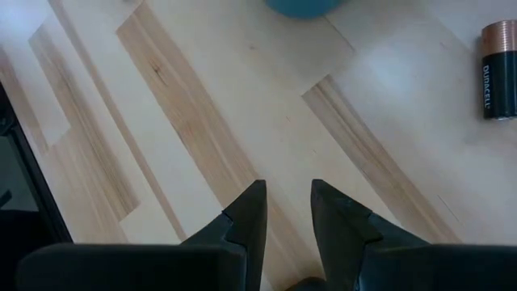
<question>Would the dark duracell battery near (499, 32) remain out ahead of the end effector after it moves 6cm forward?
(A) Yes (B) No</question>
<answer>(B) No</answer>
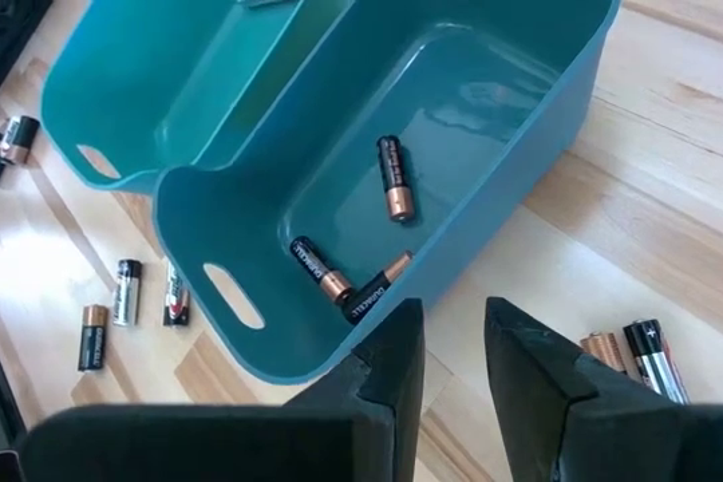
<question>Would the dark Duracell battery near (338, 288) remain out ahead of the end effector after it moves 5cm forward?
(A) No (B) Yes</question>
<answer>(B) Yes</answer>
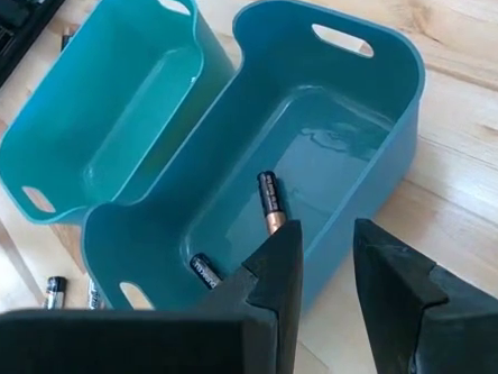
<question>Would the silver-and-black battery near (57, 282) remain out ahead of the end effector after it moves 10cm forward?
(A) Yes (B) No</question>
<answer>(A) Yes</answer>
